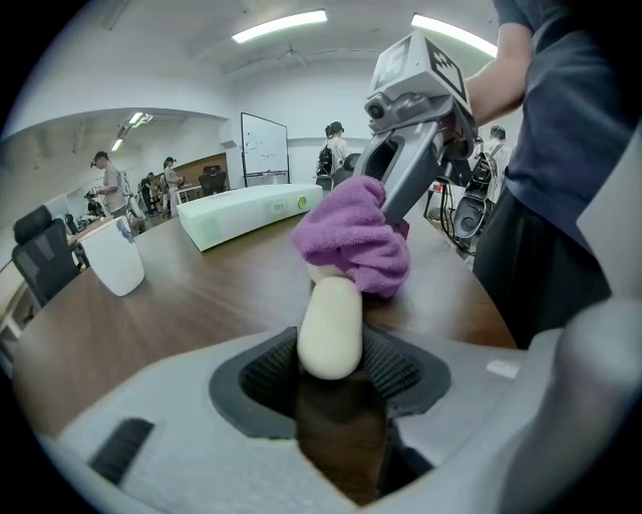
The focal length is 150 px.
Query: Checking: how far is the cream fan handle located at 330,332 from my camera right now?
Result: I'd estimate 8.5 centimetres.
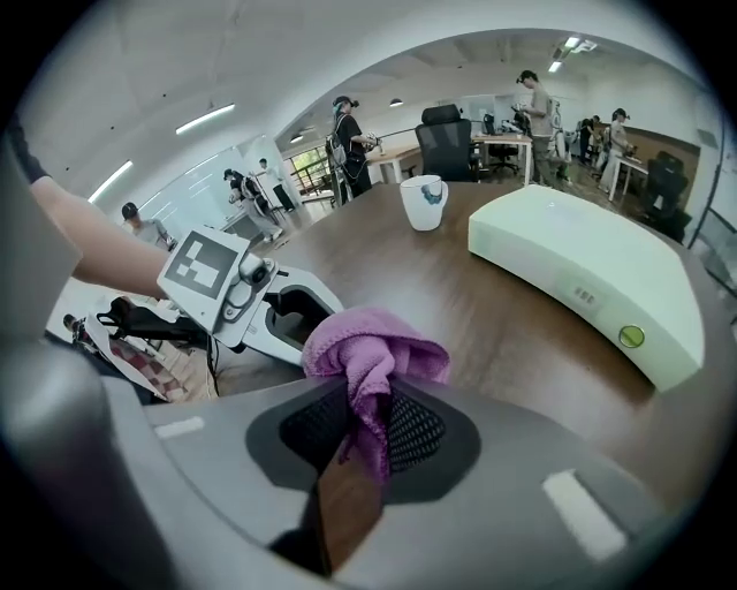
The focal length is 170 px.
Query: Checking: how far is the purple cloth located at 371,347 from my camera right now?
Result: I'd estimate 10.0 centimetres.
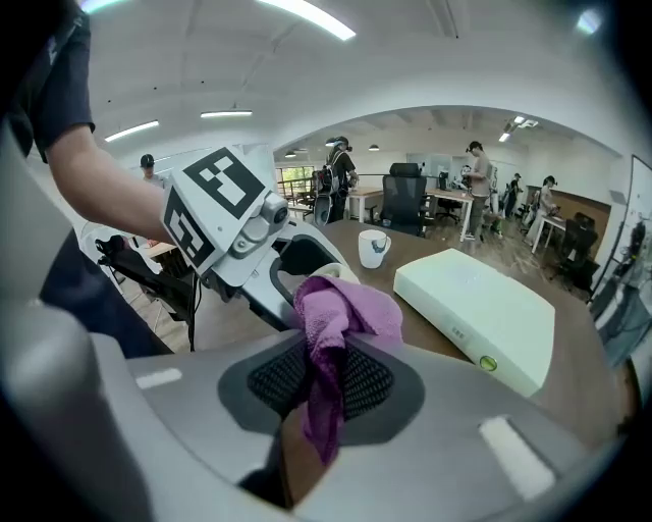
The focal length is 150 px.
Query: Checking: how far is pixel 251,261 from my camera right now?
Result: I'd estimate 12.3 centimetres.
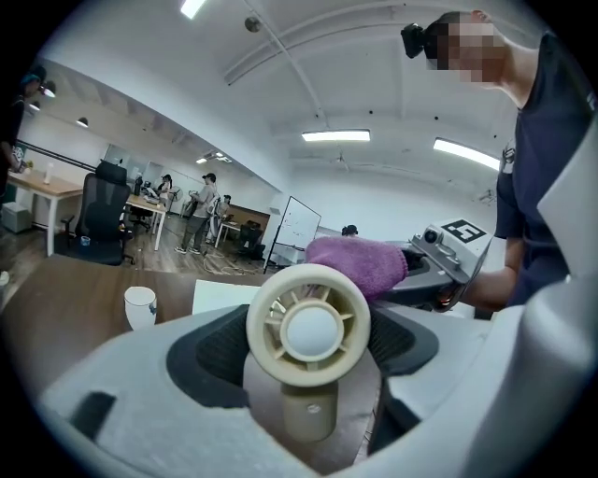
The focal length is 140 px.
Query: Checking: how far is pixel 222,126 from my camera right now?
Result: I'd estimate 207.4 centimetres.
